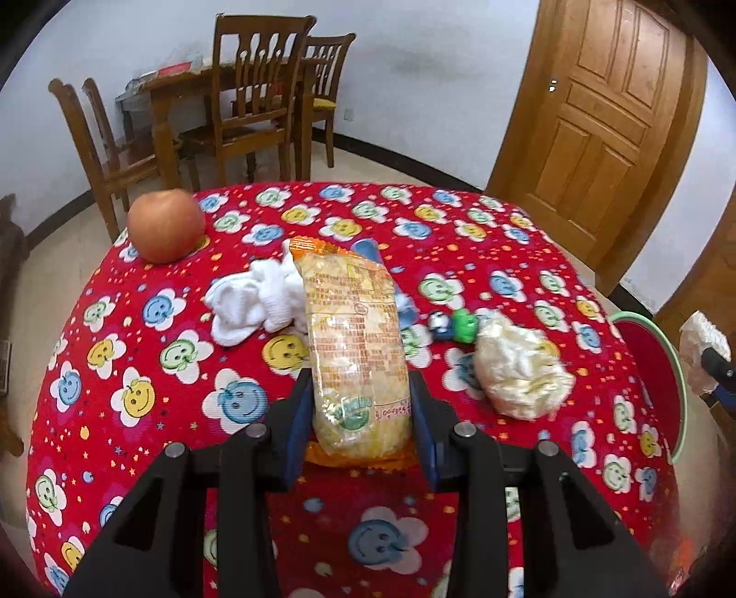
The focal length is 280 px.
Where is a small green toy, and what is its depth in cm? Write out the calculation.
Pixel: (463, 320)
Opposite edges: (465, 308), (465, 343)
Span in the image = 343 - 308 = 35 px
Physical span ≈ 2.4 cm
Depth = focal length × physical span / span in the image = 280 × 2.4 / 35 = 19.2 cm
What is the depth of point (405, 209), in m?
0.304
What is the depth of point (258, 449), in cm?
6.9
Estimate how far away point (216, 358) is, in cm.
15.7
